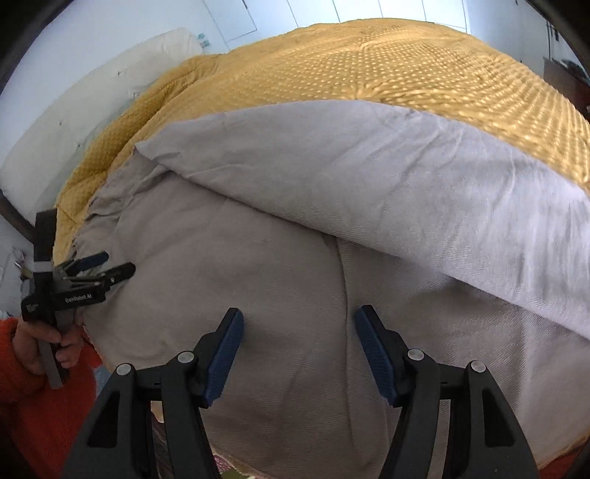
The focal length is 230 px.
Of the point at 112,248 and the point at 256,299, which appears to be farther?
the point at 112,248

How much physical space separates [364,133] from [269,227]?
0.323ft

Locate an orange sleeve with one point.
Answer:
(14, 376)

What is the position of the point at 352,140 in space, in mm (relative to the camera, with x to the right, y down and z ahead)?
(40, -79, 146)

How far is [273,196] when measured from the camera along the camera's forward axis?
0.160 m

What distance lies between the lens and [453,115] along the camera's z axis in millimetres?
170

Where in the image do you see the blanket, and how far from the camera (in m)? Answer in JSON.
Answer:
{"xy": [369, 66], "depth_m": 0.300}

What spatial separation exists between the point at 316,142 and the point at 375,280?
113mm

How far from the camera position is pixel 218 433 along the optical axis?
0.096 metres

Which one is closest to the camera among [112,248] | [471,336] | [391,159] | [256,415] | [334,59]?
[471,336]

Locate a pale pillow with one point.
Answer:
(92,92)

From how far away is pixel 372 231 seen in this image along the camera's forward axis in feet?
0.387

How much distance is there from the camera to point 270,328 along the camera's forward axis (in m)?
0.124

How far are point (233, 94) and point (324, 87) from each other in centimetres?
25.1

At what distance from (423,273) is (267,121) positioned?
0.195m

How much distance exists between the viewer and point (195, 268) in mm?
164

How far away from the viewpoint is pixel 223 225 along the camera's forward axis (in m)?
0.173

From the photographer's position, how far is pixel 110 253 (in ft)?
0.769

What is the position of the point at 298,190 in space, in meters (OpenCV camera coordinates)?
(0.002, -0.041, 0.151)

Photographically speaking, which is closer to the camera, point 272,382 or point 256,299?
point 272,382
